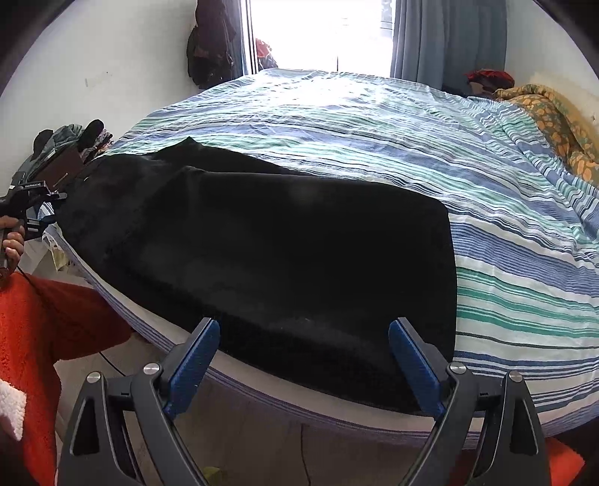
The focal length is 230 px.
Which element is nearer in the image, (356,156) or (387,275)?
(387,275)

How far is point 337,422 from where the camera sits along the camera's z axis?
4.06 inches

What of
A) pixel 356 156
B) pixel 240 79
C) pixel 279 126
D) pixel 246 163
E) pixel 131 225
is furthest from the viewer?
pixel 240 79

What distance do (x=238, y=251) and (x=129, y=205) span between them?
16.3 centimetres

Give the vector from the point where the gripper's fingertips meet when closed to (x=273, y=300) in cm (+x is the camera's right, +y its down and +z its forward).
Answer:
(-1.8, -1.0, 0.8)

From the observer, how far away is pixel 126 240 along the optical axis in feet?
0.564

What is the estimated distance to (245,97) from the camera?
0.633 m

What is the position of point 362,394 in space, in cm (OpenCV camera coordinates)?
(3.2, 7.4, 10.4)

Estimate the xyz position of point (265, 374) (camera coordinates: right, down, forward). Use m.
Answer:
(-0.021, 0.068, 0.119)

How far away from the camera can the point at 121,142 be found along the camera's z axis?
50.5cm

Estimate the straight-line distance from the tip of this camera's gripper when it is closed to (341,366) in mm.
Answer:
35

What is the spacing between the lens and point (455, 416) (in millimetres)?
43

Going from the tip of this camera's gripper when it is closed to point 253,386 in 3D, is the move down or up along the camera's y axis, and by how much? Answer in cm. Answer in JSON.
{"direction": "down", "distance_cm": 3.9}

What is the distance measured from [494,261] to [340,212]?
0.153 metres

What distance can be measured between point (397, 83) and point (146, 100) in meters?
2.073

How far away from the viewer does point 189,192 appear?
19.9 cm

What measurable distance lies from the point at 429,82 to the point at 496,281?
7.415 feet

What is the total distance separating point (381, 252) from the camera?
0.494ft

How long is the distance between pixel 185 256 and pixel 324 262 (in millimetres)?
104

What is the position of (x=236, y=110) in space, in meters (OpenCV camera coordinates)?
(-0.174, -0.387, 0.504)

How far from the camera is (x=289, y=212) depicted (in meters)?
0.171

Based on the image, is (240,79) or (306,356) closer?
(306,356)

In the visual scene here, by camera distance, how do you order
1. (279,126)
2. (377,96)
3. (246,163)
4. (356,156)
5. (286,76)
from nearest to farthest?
(246,163)
(356,156)
(279,126)
(377,96)
(286,76)

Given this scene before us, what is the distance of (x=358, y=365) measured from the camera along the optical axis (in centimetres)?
10.7

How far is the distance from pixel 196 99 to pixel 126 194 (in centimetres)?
80.6

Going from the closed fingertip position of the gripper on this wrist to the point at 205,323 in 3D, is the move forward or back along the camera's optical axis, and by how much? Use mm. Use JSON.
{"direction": "back", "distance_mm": 32}
